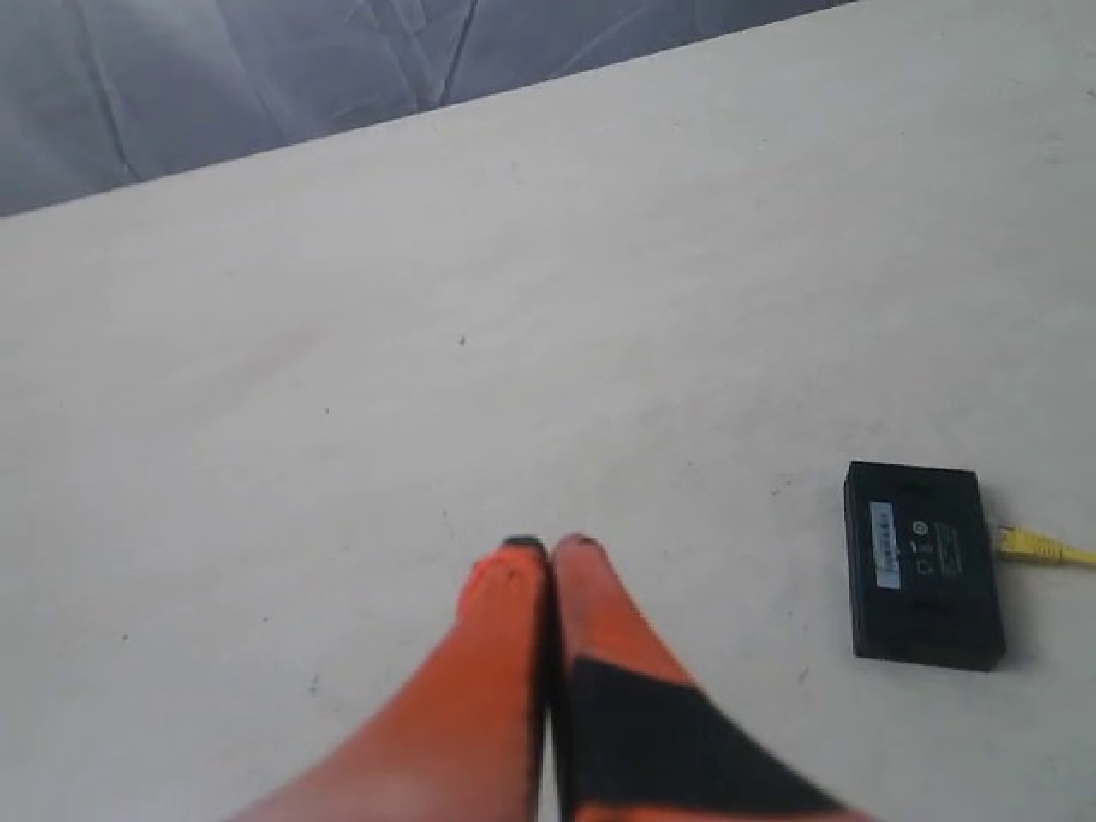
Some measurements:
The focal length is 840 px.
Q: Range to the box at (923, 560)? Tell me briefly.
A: The box at (923, 560) lies at roughly 35.2 cm from the camera.
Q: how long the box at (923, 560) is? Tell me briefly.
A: The longest measurement of the box at (923, 560) is around 8.4 cm.
